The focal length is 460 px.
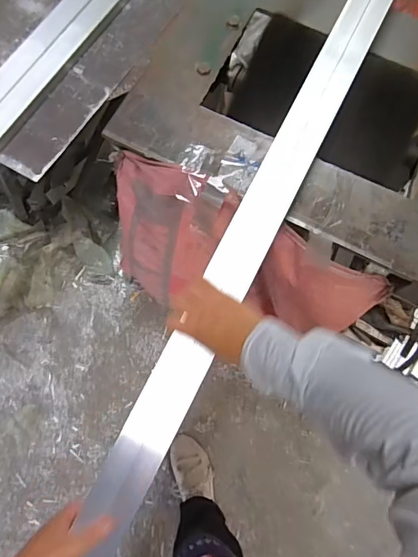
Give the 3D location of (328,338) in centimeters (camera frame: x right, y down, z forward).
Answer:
(11.2, 5.7, 45.0)

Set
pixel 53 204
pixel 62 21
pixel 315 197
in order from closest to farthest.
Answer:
pixel 315 197, pixel 62 21, pixel 53 204

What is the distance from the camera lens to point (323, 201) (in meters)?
0.701

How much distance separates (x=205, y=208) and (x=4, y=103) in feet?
1.478

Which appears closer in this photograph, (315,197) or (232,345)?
(232,345)

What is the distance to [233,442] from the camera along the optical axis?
1.253 meters

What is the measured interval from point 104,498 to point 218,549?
0.293 meters

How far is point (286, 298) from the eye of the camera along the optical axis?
2.561 ft

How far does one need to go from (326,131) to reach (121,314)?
0.864m

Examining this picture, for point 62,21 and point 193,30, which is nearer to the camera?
point 193,30

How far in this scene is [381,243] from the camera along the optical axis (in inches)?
27.11

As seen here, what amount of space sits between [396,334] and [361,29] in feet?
1.597

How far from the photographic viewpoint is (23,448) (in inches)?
46.82

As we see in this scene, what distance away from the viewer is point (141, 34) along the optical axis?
0.936 metres

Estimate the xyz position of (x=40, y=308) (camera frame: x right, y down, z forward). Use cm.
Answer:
(-49.0, 8.6, 128.5)

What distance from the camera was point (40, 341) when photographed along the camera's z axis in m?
1.261

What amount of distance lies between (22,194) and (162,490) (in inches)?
34.76

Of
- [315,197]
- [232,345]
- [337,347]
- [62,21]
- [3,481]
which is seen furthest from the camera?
[3,481]

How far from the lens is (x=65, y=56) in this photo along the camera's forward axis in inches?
34.32

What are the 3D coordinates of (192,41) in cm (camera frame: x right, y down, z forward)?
(-3.0, -40.4, 75.8)

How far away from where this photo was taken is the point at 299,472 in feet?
4.084

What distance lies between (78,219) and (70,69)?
491 mm

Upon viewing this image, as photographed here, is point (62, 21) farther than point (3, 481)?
No
